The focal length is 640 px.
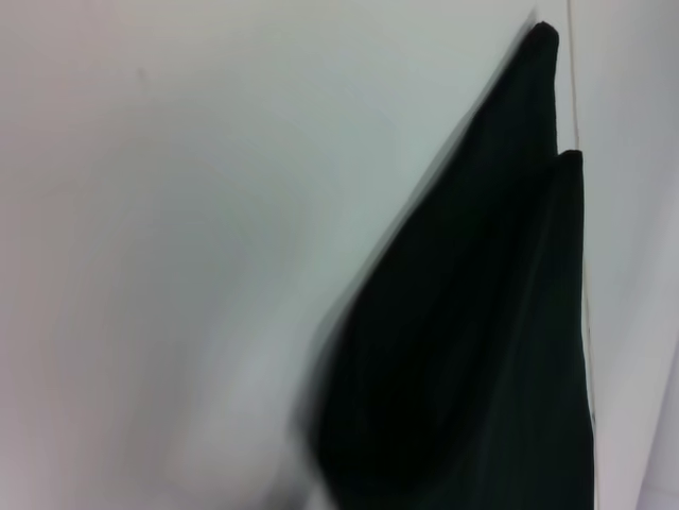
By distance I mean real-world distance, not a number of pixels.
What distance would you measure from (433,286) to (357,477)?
7.2cm

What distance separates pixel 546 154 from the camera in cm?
30.1

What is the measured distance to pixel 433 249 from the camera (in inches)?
8.75

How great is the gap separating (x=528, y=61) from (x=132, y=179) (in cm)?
20.9

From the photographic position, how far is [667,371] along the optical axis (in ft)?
3.436

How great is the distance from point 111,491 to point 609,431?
616 millimetres

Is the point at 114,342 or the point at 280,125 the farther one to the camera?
the point at 280,125

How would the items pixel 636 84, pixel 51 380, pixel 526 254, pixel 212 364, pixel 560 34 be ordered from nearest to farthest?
pixel 51 380 → pixel 212 364 → pixel 526 254 → pixel 560 34 → pixel 636 84

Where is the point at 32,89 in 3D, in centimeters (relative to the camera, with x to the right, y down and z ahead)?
(-4.5, -2.5, 9.8)

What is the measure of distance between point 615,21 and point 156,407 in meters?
0.407

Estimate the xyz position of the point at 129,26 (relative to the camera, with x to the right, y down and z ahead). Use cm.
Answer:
(-3.4, -4.0, 11.1)

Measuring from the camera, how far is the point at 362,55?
175mm

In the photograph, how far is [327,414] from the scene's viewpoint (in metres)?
0.183

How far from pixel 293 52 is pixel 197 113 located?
34 millimetres

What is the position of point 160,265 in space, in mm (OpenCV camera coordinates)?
(-33, 1, 124)

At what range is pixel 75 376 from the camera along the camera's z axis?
0.111 m

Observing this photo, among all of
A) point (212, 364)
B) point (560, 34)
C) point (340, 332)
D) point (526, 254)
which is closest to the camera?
point (212, 364)

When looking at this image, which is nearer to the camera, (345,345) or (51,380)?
(51,380)

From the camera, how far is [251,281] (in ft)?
0.485

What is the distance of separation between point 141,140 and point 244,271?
4.0cm

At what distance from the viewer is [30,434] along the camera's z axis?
0.345 feet

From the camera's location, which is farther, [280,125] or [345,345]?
[345,345]

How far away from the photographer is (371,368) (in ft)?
0.638
